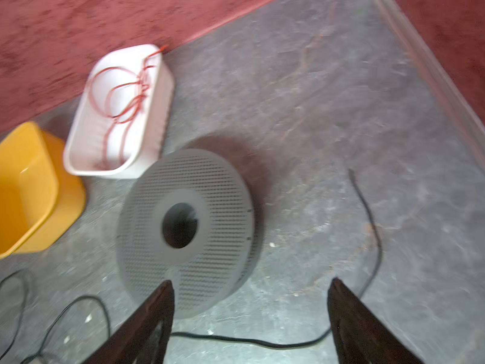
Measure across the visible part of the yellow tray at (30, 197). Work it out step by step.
Real size: about 25.4 cm
Edges: (15, 128), (40, 250)
Apparent size = sqrt((40 - 15)^2 + (250 - 128)^2) = 125 px
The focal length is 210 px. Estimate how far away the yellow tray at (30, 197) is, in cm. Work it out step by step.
Distance from the camera = focal length * real size / apparent size = 210 * 25.4 / 125 = 42.7 cm
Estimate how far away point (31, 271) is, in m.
0.398
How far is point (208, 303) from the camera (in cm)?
22.7
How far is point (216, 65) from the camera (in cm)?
41.7
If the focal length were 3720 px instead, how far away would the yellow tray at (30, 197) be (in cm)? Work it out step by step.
Distance from the camera = focal length * real size / apparent size = 3720 * 25.4 / 125 = 755.9 cm
